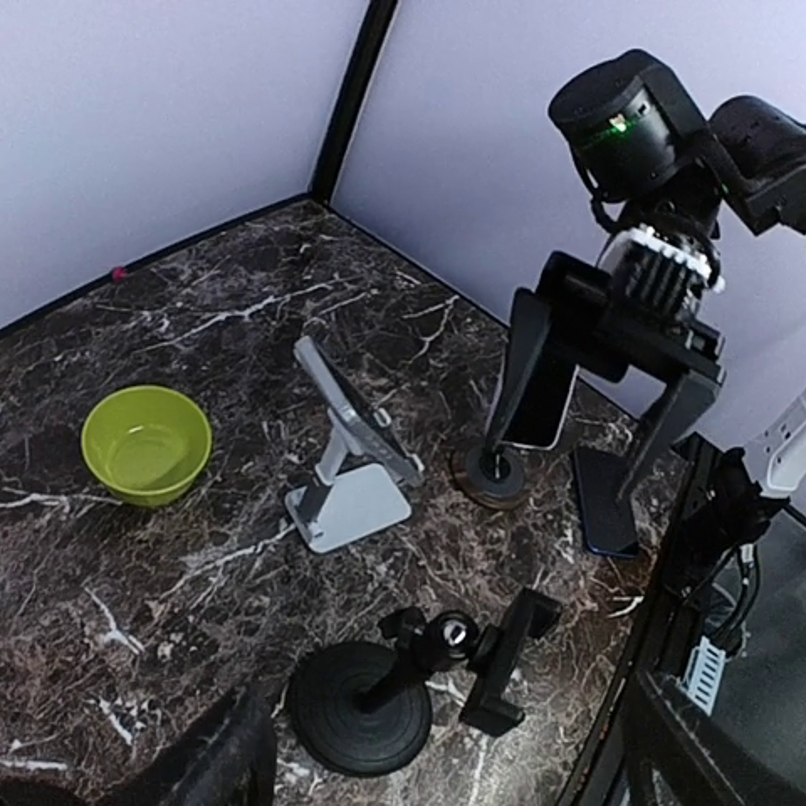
range to the clamp stand at (360, 709) from gripper tips (inches)	13.7
